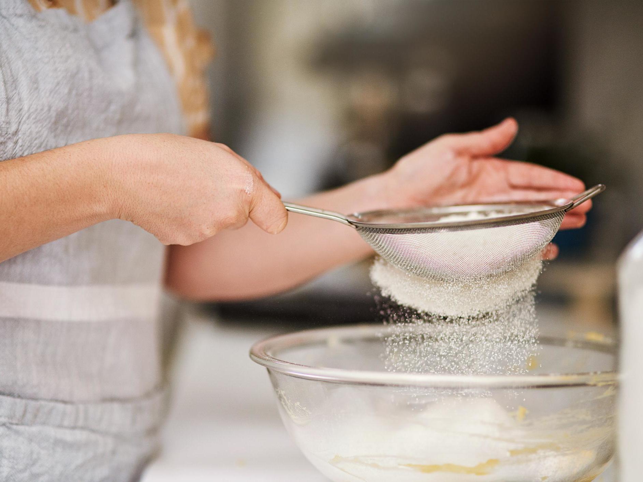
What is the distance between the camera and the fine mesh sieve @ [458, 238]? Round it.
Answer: The depth is 28 inches.
